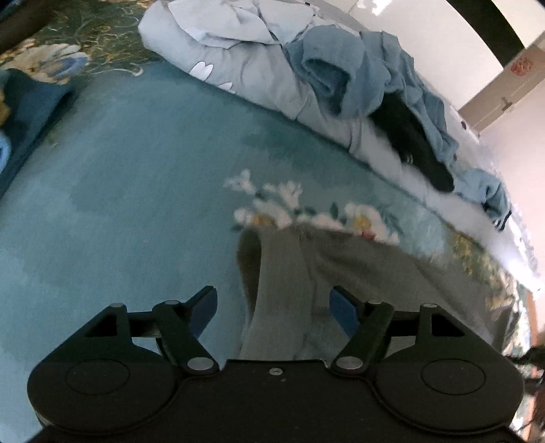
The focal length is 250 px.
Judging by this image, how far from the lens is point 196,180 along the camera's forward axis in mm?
237

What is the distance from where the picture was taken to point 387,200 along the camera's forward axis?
0.359 m

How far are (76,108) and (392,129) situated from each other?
0.421 m

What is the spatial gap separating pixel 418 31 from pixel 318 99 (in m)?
1.478

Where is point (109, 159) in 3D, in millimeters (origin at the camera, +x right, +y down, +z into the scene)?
(-162, -65, 202)

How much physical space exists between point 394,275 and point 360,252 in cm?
5.4

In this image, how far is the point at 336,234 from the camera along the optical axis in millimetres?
254

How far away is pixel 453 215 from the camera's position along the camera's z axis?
409 millimetres

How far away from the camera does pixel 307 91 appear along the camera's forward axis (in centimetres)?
29.8

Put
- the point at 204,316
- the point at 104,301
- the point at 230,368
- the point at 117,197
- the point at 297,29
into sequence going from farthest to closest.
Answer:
the point at 297,29 → the point at 117,197 → the point at 104,301 → the point at 204,316 → the point at 230,368

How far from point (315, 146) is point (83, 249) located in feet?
0.997

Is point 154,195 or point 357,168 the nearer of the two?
point 154,195

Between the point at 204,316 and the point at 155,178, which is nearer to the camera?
the point at 204,316

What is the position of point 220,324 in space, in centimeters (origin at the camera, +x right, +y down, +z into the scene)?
(-4.5, 7.9, 18.9)

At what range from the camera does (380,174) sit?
36.9 cm

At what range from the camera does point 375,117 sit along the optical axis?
32.1 centimetres

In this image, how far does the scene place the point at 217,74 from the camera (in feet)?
0.903
